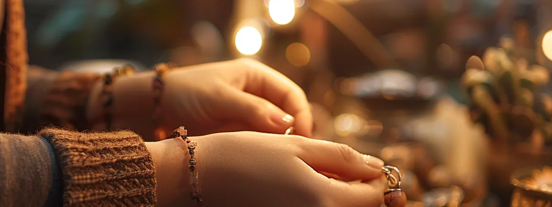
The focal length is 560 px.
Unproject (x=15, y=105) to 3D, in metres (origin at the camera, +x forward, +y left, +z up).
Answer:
(0.86, 0.41, 0.00)

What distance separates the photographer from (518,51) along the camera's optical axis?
3.53ft

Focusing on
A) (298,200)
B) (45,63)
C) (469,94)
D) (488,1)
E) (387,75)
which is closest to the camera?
(298,200)

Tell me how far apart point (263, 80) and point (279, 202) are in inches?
11.8

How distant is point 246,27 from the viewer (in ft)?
5.92

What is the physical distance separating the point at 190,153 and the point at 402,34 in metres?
1.88

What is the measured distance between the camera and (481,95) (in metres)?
0.93

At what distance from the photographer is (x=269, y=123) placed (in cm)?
75

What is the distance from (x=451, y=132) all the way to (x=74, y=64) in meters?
1.46

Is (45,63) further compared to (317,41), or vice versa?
(45,63)

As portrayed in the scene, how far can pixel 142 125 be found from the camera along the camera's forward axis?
0.89m

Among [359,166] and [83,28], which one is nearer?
[359,166]

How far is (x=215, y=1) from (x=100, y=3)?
21.8 inches

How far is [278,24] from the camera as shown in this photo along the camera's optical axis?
180 cm

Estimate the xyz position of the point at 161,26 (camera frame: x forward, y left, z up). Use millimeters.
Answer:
(2494, 517, 345)

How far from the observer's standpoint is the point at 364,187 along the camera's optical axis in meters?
0.61

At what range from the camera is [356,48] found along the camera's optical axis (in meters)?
2.11

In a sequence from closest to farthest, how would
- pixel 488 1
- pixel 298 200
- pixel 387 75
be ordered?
pixel 298 200, pixel 387 75, pixel 488 1

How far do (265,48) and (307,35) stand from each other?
0.76 ft

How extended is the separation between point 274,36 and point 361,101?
871 mm

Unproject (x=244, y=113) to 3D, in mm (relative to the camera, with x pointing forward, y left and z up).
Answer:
(757, 43, -13)

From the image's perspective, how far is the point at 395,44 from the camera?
2.35m
